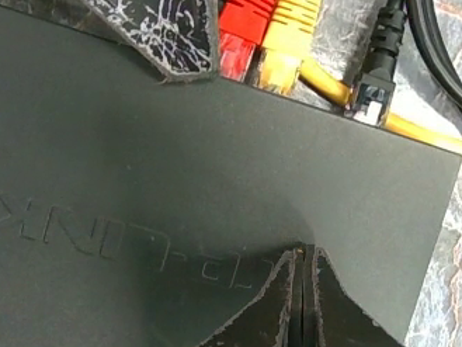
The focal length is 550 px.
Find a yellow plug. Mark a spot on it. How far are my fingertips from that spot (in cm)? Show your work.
Where the fingertips would meet: at (303, 262), depth ~ 14.9 cm
Yellow plug: at (294, 21), depth ~ 15.6 cm
Forward = object depth - fingertip depth = 15.6 - 14.9 = 0.7 cm
Right of the fingertips ~ -0.3 cm
Down from the fingertips ~ -6.7 cm
Total distance = sqrt(forward**2 + right**2 + down**2) = sqrt(0.7**2 + (-0.3)**2 + (-6.7)**2) = 6.7 cm
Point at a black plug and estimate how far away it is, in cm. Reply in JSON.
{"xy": [372, 86], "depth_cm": 16.5}
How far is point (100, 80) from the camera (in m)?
0.138
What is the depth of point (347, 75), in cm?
17.5
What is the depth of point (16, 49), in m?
0.135
